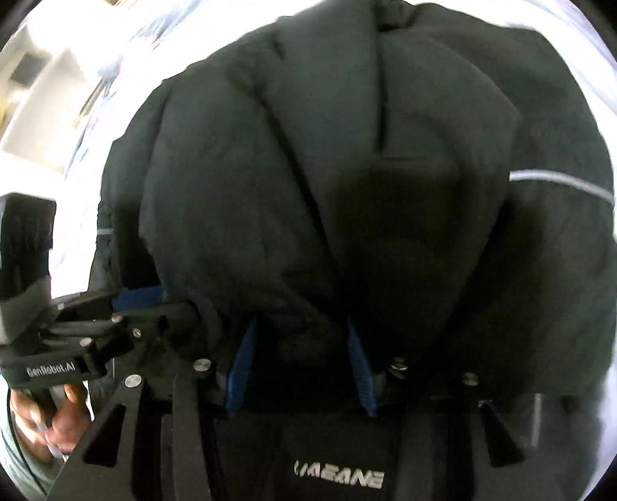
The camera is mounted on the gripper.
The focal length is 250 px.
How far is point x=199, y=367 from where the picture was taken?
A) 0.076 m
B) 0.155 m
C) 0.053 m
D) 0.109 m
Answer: A)
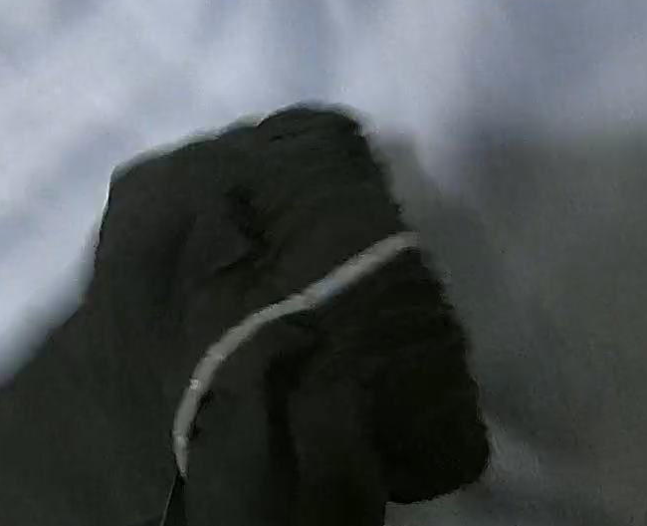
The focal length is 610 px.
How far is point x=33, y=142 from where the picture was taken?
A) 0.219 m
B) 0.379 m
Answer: A)
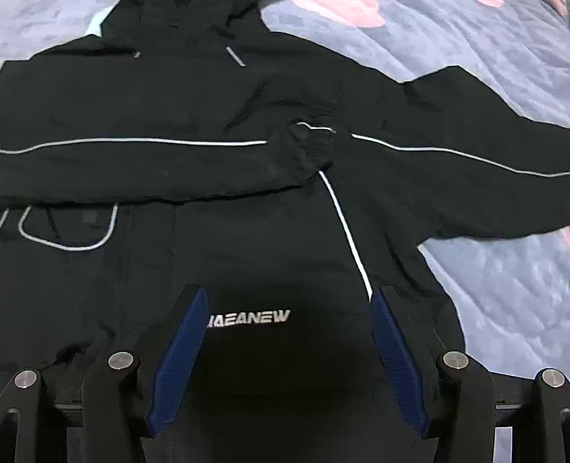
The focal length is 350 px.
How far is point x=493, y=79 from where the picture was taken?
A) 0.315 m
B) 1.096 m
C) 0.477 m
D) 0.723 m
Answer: C)
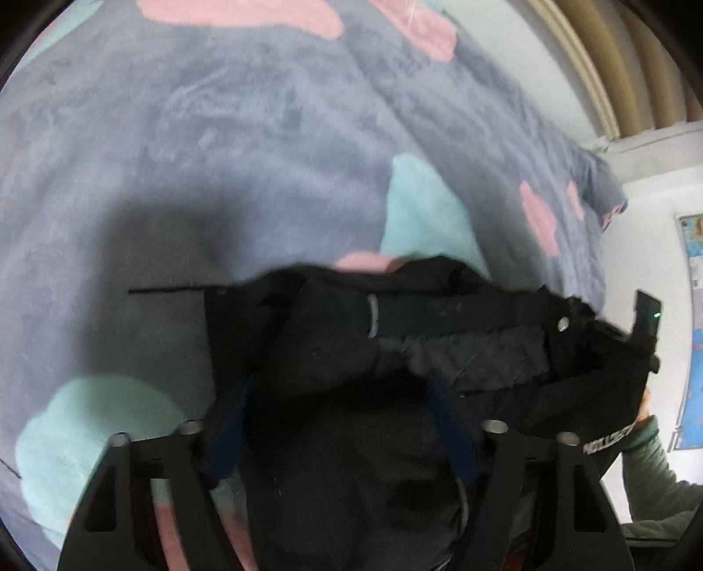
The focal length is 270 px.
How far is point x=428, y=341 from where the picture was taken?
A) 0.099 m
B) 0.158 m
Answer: B)
